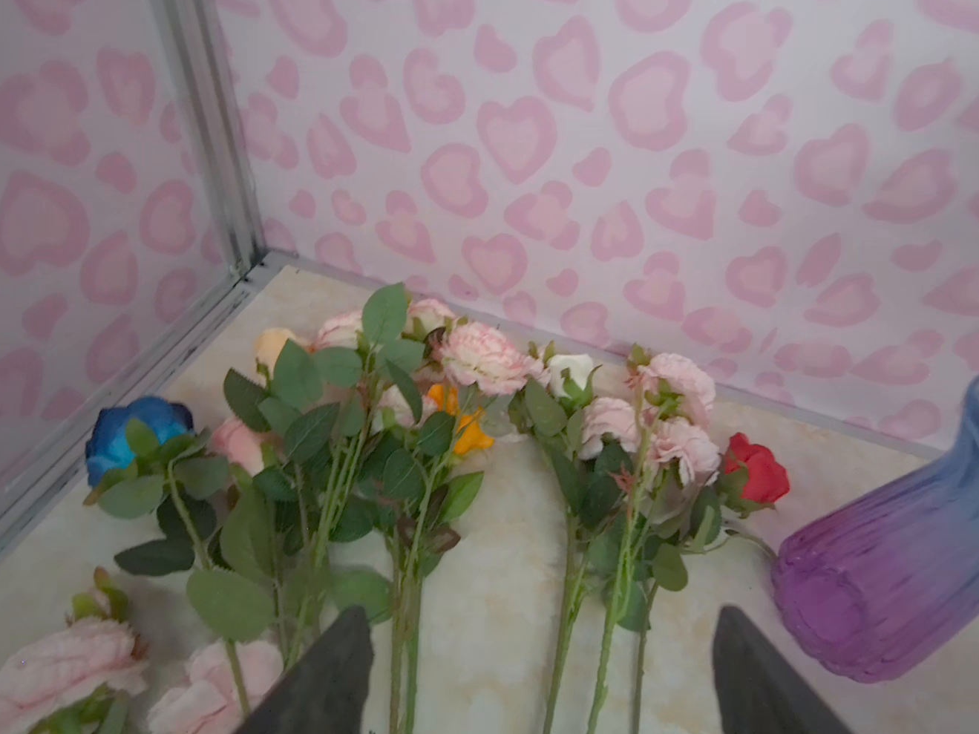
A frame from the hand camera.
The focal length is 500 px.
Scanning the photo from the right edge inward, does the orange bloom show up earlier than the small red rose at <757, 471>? no
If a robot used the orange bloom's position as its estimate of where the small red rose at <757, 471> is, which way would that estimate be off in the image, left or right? left
